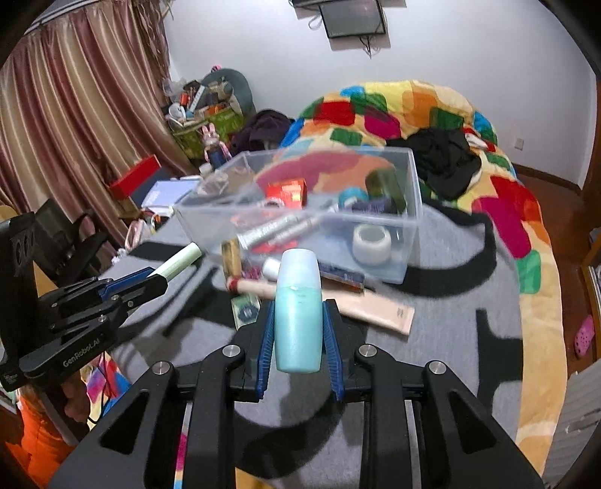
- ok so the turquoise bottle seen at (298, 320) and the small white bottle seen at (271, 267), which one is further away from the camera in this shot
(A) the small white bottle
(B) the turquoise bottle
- (A) the small white bottle
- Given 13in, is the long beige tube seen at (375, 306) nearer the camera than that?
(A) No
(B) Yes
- (B) Yes
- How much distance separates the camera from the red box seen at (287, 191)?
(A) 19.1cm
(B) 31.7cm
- (B) 31.7cm
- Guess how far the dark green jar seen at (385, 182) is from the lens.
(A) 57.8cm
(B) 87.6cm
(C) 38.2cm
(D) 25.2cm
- (D) 25.2cm
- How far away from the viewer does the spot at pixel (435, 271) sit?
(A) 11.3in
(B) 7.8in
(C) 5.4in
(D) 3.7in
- (B) 7.8in
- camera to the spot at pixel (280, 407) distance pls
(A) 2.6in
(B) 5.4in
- (B) 5.4in
